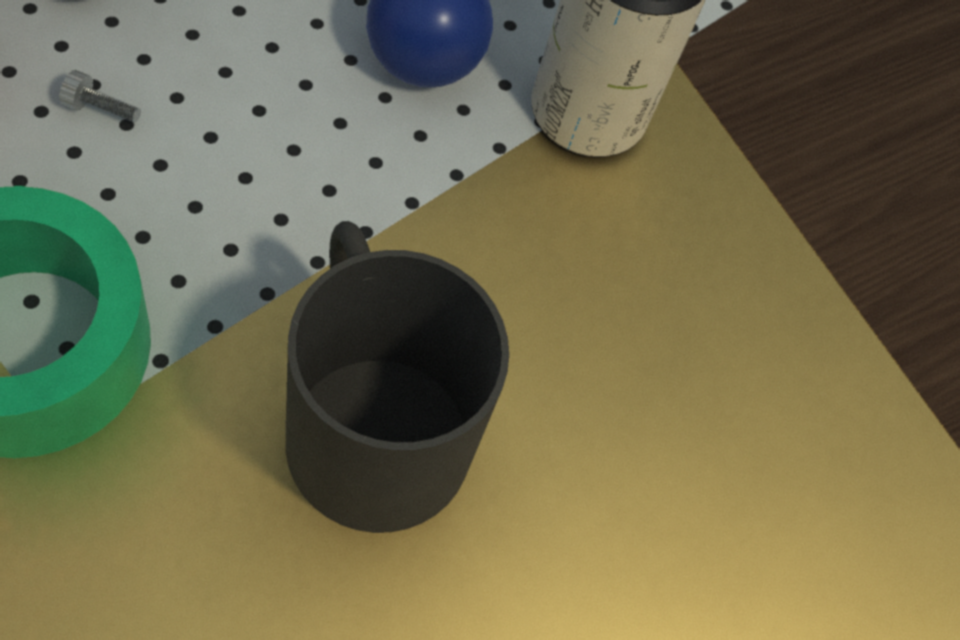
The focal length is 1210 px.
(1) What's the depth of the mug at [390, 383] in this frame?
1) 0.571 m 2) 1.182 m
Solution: 1
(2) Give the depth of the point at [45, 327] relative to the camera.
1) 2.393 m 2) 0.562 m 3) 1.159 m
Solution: 2
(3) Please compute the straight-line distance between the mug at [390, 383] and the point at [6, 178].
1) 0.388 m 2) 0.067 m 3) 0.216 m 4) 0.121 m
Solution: 3
